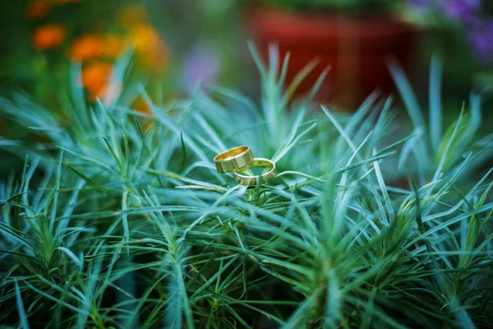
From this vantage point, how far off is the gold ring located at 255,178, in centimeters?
34.9 centimeters
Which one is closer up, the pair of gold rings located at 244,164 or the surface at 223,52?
the pair of gold rings located at 244,164
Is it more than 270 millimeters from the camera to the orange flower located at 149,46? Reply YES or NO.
YES
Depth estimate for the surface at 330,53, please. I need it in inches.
30.6 inches
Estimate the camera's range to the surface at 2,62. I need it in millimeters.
585 millimeters
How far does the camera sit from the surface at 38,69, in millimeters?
571 millimeters
